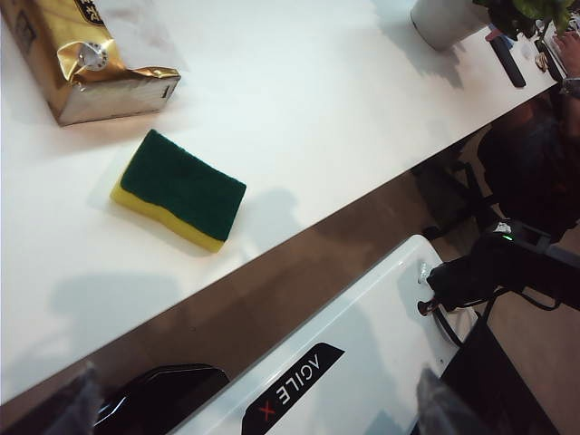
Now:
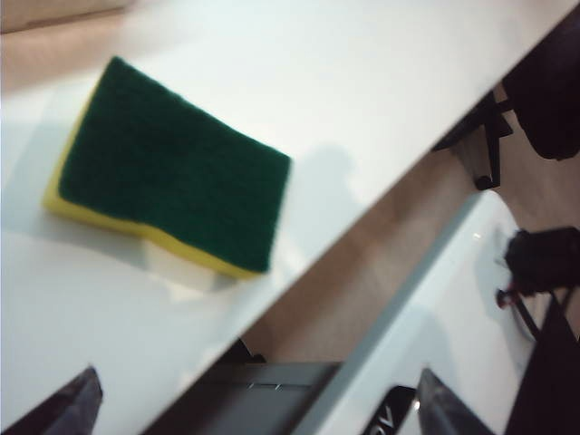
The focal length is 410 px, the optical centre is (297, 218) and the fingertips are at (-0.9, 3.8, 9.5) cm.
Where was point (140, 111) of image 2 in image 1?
[163, 154]
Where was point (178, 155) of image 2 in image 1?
[181, 177]
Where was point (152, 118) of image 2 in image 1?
[168, 158]
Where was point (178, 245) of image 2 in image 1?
[176, 221]
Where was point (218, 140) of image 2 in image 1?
[204, 172]
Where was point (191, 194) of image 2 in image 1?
[186, 196]
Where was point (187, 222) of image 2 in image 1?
[182, 208]
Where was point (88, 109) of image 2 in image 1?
[137, 151]
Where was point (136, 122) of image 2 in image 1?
[160, 159]
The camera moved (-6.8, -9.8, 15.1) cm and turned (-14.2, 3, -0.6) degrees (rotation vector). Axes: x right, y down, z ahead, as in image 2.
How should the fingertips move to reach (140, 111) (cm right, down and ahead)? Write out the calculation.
Same point in image 1: (163, 154)
Lens distortion: small
Corrected for the turn = (163, 154) rotated by (14.2, -3, 0.6) degrees = (129, 39)
Disparity in y = 39 - 111 = -72 px
Pixels from centre = 39 - 218 = -179 px
Depth = (focal length × move down - pixels from centre × move ahead) / disparity = (410 × (-9.8) - (-179) × 15.1) / (-72) = (-4018 - (-2702.9)) / (-72) = -1315.1 / (-72) = 18.3 cm
Right of the camera = (x - centre x) × depth / focal length = (140 - 297) × 18.3 / 410 = -7.0 cm
Down from the camera = (y - centre y) × depth / focal length = (111 - 218) × 18.3 / 410 = -4.8 cm
Offset = (right, down, depth) - fingertips = (-7.0, -4.8, 18.3) - (-0.9, 3.8, 9.5) = (-6.1, -8.6, 8.8) cm
Between the fingers? no
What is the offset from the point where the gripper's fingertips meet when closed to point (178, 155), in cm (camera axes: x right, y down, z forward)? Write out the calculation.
Same point in image 1: (181, 177)
Lens distortion: small
Corrected for the turn = (181, 177) rotated by (14.2, -3, 0.6) degrees = (151, 66)
Disparity in y = 66 - 155 = -89 px
Pixels from centre = 66 - 218 = -152 px
Depth = (focal length × move down - pixels from centre × move ahead) / disparity = (410 × (-9.8) - (-152) × 15.1) / (-89) = (-4018 - (-2295.2)) / (-89) = -1722.8 / (-89) = 19.4 cm
Right of the camera = (x - centre x) × depth / focal length = (178 - 297) × 19.4 / 410 = -5.6 cm
Down from the camera = (y - centre y) × depth / focal length = (155 - 218) × 19.4 / 410 = -3.0 cm
Offset = (right, down, depth) - fingertips = (-5.6, -3.0, 19.4) - (-0.9, 3.8, 9.5) = (-4.7, -6.8, 9.9) cm
Between the fingers? no
